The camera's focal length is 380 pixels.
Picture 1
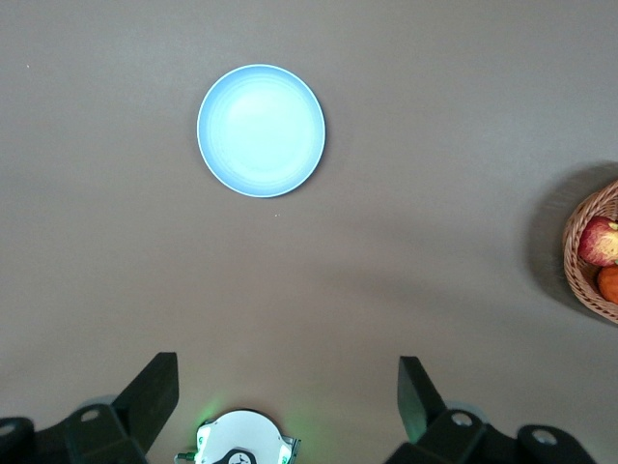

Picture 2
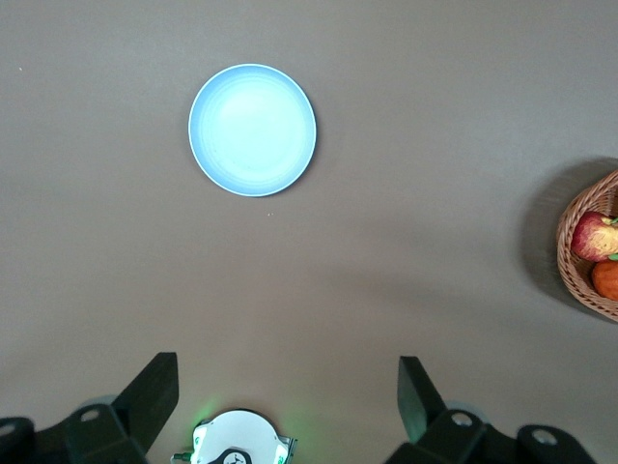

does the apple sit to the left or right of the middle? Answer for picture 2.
right

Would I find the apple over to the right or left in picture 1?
right

